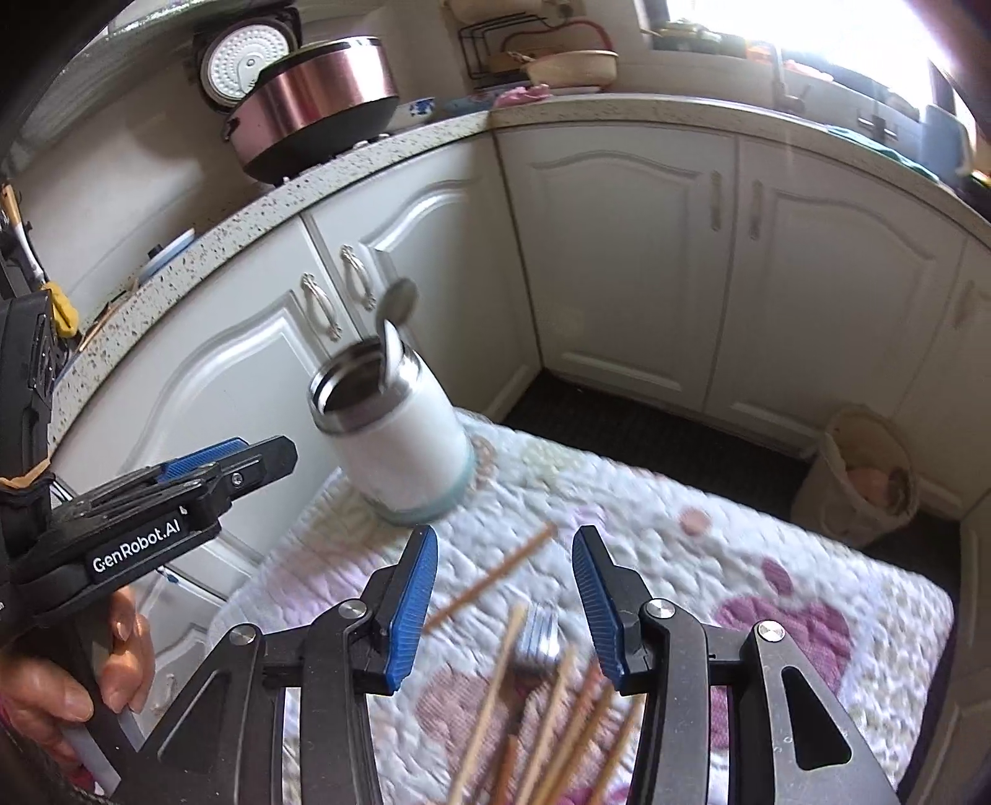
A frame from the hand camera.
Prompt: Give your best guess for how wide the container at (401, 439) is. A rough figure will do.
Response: around 9 centimeters

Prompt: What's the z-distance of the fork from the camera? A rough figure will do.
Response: around 22 centimeters

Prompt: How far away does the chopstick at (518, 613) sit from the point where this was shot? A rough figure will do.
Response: around 24 centimeters

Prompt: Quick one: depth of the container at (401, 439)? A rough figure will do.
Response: around 24 centimeters

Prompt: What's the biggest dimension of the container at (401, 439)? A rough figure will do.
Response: around 15 centimeters

